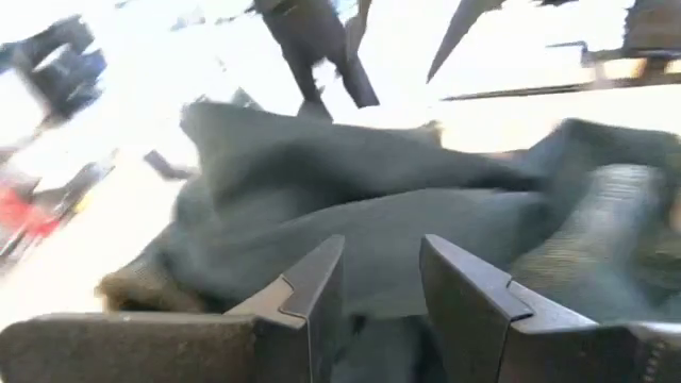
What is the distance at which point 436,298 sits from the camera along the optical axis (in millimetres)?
88

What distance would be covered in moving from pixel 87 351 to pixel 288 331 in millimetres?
25

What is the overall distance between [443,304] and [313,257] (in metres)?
0.03

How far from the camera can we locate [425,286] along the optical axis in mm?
97

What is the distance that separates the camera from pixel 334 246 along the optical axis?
9.5 centimetres

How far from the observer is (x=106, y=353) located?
0.04 meters

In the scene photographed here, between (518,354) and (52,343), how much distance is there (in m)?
0.06

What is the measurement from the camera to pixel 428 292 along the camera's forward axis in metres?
0.10

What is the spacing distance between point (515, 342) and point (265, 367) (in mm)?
38

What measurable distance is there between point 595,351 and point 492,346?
2.5 centimetres

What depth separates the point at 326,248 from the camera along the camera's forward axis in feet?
0.30

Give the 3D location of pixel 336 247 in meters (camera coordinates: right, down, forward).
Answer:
(-0.002, 0.014, 0.094)

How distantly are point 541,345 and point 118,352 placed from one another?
5.2cm

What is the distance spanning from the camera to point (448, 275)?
80mm

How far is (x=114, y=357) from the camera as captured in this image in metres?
0.04

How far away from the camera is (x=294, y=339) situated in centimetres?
5.3

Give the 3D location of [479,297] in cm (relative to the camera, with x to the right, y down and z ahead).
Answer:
(2.6, 2.0, 6.6)

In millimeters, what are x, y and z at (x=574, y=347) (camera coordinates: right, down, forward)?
(28, 18, 41)
